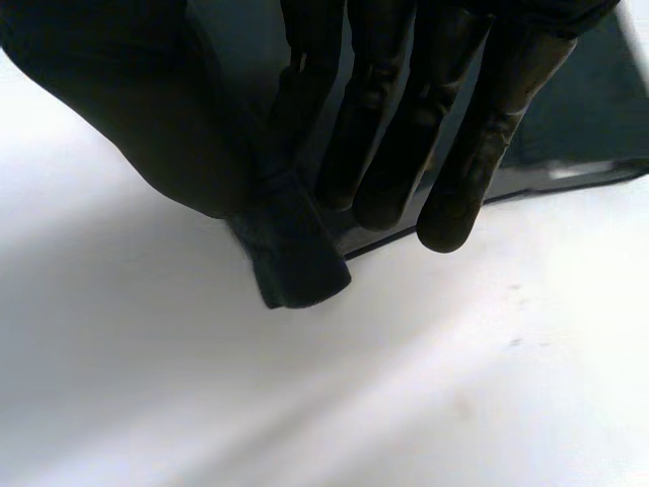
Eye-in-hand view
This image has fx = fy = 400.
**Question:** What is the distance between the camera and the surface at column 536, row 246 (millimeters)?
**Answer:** 266

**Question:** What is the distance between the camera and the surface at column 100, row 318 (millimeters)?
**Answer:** 178

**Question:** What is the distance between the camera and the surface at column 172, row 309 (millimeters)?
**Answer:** 184

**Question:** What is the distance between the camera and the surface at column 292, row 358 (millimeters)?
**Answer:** 196

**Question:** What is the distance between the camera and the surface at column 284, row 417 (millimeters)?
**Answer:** 192

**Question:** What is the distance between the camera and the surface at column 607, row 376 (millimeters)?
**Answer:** 262

